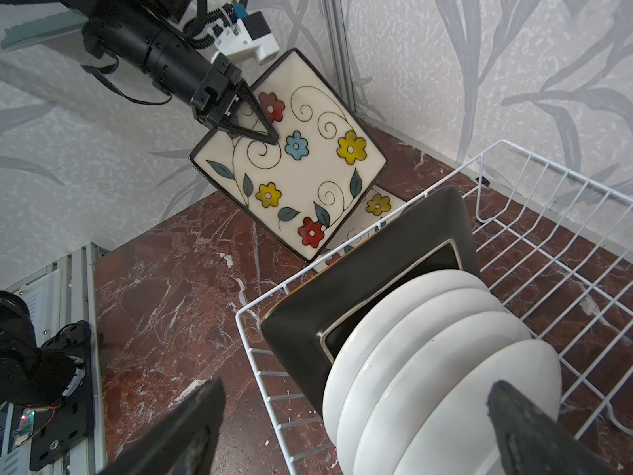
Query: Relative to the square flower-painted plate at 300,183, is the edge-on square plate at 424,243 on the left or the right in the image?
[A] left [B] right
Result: B
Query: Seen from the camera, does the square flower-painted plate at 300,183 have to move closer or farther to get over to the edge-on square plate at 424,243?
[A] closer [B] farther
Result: A
